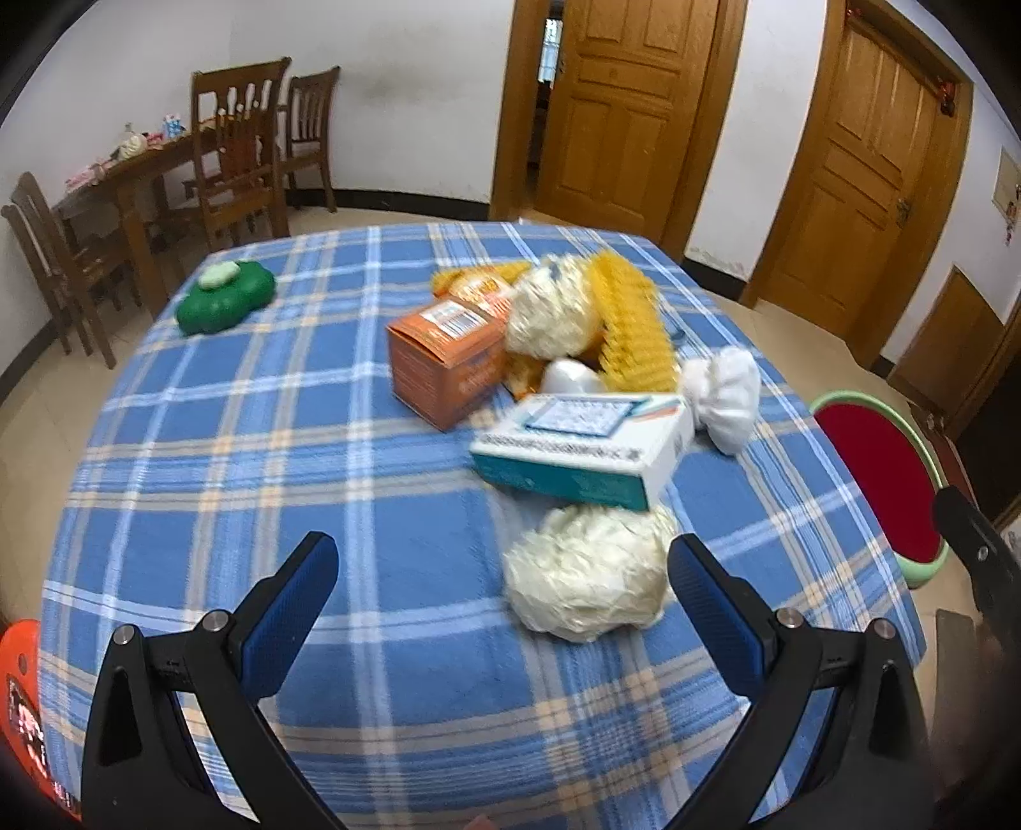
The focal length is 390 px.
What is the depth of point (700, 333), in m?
0.304
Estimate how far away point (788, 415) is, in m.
0.245
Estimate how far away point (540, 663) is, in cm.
13.2
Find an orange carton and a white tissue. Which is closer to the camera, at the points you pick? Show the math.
Orange carton: pixel (448, 347), depth ≈ 17.5 cm
White tissue: pixel (590, 574), depth ≈ 11.9 cm
Compare the depths: 11.9 < 17.5
Closer: white tissue
